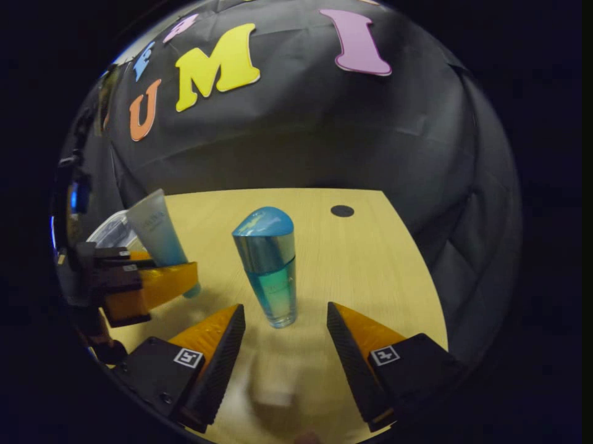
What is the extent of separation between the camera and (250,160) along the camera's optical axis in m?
0.63

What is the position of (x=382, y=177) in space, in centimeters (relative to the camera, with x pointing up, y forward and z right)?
(16.1, 58.5, 26.8)

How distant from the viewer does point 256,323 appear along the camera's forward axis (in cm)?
22.3

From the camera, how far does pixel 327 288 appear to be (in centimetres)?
27.6

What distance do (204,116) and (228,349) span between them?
2.399ft

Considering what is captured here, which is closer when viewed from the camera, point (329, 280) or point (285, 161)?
point (329, 280)

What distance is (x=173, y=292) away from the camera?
6.04 inches

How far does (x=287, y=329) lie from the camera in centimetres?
21.4

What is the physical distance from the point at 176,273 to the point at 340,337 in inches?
6.12

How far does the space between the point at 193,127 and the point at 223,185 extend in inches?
10.91

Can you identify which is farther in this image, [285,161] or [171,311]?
[285,161]

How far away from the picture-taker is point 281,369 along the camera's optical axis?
0.535 ft

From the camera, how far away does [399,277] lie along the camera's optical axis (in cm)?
28.2

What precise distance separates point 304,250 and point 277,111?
46.4 cm

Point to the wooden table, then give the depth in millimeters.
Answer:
(359, 258), 330 millimeters

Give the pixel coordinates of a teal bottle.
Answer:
[269, 267]

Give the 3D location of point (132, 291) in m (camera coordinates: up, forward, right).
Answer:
(-0.056, 0.106, -0.123)

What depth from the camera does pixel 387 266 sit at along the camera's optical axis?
306 millimetres

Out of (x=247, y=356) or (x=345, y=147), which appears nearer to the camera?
(x=247, y=356)
